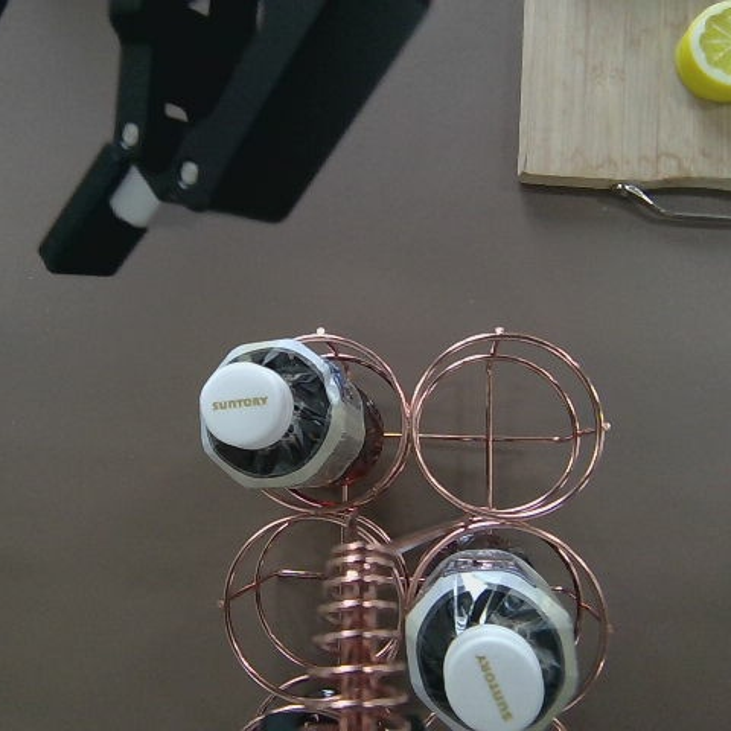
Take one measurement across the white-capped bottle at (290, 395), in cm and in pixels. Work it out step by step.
Physical size ≈ 6.3 cm
Endpoints: (290, 340), (290, 488)
Apparent size = 488 - 340 = 148 px
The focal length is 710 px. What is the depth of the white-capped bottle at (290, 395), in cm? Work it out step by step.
Distance = focal length * physical size / apparent size = 710 * 6.3 / 148 = 30.2 cm
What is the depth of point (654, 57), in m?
0.462
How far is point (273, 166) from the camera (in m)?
0.156
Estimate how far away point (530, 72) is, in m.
0.468
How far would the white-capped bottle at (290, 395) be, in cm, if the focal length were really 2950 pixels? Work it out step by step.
Distance = focal length * physical size / apparent size = 2950 * 6.3 / 148 = 125.6 cm
